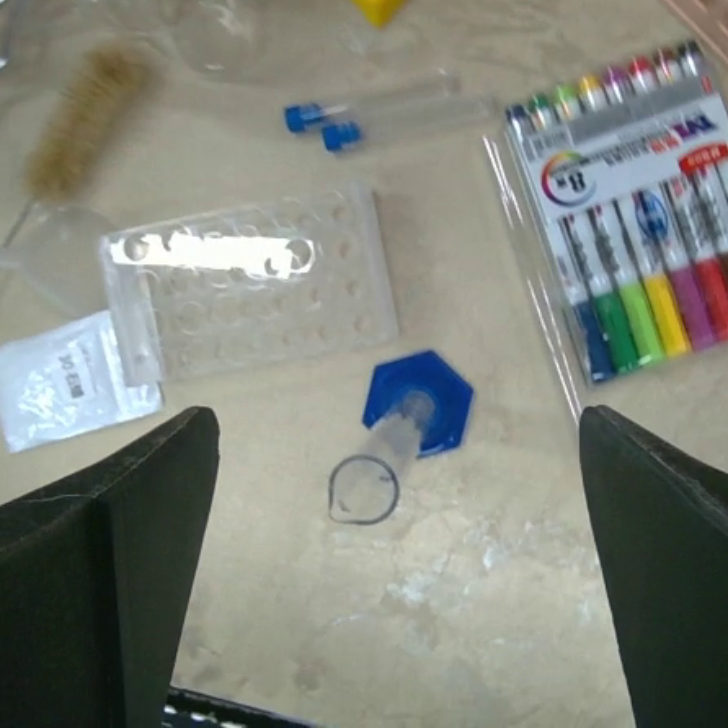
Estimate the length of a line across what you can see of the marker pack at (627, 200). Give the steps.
Actual span ~ 14.0 cm
Edges: (583, 76), (683, 354)
Span in pixels = sqrt((683 - 583)**2 + (354 - 76)**2) = 295 px
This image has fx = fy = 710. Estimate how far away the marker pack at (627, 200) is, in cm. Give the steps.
Distance from the camera = focal length * actual span / span in pixels = 710 * 14.0 / 295 = 33.7 cm
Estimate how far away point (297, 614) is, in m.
0.376
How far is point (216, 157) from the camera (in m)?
0.366
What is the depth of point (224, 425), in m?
0.374
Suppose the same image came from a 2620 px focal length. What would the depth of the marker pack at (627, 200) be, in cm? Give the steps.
Distance from the camera = focal length * actual span / span in pixels = 2620 * 14.0 / 295 = 124.3 cm
